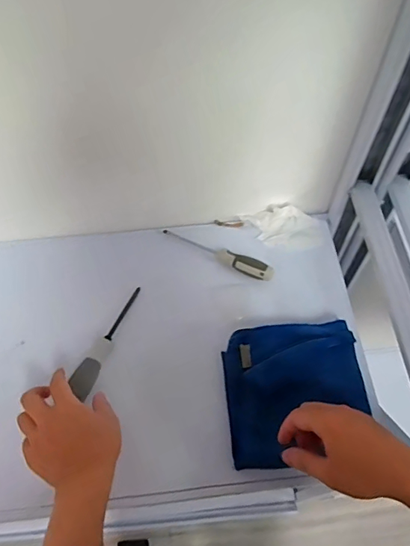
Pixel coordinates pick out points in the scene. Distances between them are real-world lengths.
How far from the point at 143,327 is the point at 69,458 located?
21.7cm

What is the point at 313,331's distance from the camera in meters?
0.611

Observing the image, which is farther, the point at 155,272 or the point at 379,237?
the point at 155,272

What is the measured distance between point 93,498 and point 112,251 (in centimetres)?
37.1

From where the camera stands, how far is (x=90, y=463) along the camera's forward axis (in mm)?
488

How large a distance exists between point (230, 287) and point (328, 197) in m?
0.226

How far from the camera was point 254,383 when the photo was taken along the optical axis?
0.588 m

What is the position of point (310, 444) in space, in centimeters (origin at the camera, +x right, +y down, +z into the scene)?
(11.7, 19.1, 50.3)

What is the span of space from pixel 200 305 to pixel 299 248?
187 millimetres

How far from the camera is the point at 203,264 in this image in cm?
70.5

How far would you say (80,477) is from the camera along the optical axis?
475mm

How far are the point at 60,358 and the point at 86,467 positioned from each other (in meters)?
0.197

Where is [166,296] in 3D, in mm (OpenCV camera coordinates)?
(-58, 35, 681)

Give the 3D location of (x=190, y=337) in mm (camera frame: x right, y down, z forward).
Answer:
(-21, 94, 656)

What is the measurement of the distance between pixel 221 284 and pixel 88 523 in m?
0.358

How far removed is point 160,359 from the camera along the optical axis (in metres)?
0.640

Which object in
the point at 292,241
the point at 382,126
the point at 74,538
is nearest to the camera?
the point at 74,538

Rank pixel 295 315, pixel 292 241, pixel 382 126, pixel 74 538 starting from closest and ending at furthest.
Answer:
1. pixel 74 538
2. pixel 382 126
3. pixel 295 315
4. pixel 292 241

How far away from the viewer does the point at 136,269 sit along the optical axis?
0.706 meters

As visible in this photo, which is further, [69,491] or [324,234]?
[324,234]

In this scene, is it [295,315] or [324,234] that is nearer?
[295,315]

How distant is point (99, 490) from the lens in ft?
1.560

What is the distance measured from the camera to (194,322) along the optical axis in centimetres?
66.6
